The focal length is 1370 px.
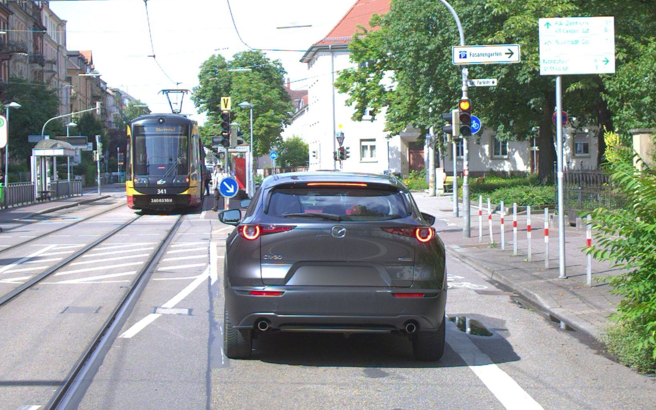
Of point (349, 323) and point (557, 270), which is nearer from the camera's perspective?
point (349, 323)

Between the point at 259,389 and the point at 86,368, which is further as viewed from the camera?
the point at 86,368

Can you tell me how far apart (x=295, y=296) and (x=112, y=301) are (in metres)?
5.81

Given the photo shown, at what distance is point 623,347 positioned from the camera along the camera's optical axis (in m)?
12.2

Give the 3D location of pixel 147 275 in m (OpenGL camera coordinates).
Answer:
(-2.58, -0.99, -19.51)

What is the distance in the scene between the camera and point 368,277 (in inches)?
414

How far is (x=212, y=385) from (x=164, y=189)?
3707 centimetres

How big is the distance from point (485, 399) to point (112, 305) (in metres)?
6.69

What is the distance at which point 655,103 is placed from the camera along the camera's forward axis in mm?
25500

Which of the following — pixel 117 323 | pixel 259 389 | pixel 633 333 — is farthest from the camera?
pixel 117 323

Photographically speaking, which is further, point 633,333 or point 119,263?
point 119,263

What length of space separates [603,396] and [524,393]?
57cm

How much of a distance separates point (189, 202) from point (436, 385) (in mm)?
38141

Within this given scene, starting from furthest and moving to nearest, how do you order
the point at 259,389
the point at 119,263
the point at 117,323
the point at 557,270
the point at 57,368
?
the point at 119,263 → the point at 557,270 → the point at 117,323 → the point at 57,368 → the point at 259,389

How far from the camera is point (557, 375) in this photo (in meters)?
10.8

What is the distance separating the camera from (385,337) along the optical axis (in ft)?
34.3

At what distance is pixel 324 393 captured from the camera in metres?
9.53

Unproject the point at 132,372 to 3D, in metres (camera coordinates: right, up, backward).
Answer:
(-1.47, -1.25, -10.32)

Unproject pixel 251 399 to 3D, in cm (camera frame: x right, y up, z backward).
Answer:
(-52, -130, -922)

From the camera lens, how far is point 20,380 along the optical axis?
9.97m

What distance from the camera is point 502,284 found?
19.6m

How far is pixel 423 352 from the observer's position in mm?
10581

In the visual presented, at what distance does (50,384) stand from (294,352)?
203 cm
